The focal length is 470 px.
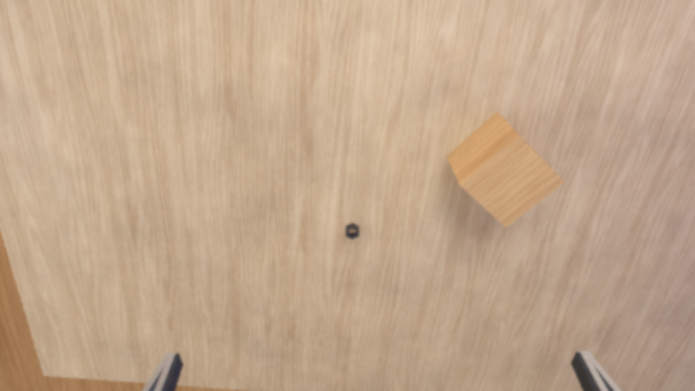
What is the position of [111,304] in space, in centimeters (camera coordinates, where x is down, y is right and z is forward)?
(11.4, -24.7, 48.6)

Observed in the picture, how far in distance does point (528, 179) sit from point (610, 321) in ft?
0.785

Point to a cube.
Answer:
(502, 170)

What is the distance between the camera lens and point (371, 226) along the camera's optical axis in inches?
17.22

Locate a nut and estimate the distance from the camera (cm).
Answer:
(352, 234), 43.8 cm

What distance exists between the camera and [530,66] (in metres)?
0.367

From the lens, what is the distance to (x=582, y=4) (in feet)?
1.132

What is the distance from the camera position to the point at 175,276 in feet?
1.533

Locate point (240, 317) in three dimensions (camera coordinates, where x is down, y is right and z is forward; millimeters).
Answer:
(128, -113, 492)

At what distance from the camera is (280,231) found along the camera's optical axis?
441mm

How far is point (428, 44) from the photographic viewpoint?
359 millimetres

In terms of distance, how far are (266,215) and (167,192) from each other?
0.092 metres

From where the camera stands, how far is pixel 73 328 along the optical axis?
0.502 meters

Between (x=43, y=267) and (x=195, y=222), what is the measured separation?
17.0 centimetres

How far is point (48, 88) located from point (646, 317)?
0.601m

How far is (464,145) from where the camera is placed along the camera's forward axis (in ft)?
1.283
